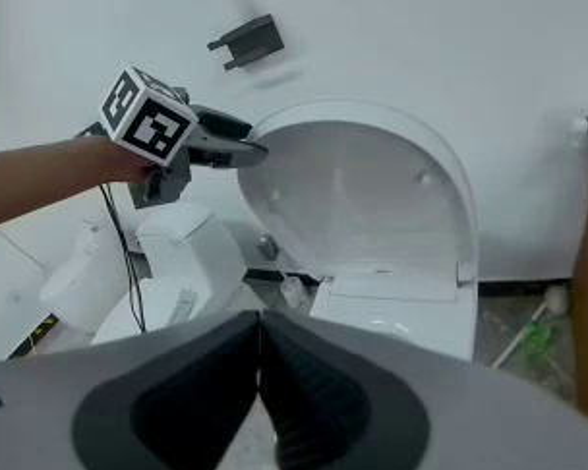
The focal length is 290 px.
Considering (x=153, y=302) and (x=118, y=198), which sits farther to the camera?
(x=118, y=198)

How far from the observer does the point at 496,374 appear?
0.072m

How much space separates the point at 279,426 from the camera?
0.350 ft

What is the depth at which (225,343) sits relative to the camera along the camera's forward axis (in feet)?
0.301

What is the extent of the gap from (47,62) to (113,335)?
146.5 cm

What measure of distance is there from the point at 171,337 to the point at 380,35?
29.22 inches

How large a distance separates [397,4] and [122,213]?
6.307 ft

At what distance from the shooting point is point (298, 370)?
0.299ft

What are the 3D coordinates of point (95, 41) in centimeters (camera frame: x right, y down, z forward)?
(-82.7, -77.8, 87.3)

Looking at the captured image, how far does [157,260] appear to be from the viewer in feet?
3.849

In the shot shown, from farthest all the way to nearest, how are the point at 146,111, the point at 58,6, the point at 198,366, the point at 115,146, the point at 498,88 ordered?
1. the point at 58,6
2. the point at 498,88
3. the point at 115,146
4. the point at 146,111
5. the point at 198,366

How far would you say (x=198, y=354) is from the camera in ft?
0.264

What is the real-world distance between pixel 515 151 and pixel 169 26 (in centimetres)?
109.3

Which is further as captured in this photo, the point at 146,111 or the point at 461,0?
the point at 461,0

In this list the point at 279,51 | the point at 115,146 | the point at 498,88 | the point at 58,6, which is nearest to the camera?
the point at 115,146

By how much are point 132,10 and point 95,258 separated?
140.8cm

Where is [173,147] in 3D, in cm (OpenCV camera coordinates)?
(-12.6, -8.8, 27.6)

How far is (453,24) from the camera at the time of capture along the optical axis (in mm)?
502

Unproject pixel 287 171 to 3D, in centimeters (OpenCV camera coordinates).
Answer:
(-1.0, -10.2, 46.0)

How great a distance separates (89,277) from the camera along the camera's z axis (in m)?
1.524

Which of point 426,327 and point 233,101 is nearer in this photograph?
point 426,327

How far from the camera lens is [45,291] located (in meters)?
1.486

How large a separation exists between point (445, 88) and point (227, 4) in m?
0.626
